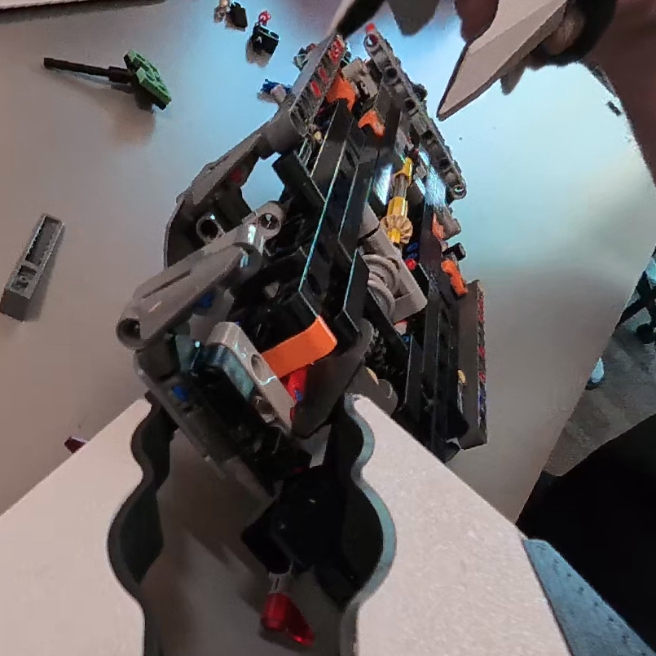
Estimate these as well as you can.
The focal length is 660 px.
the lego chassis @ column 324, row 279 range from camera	6.6 in.
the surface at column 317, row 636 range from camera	7.4 in.
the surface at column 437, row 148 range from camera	11.8 in.
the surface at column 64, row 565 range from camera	3.1 in.
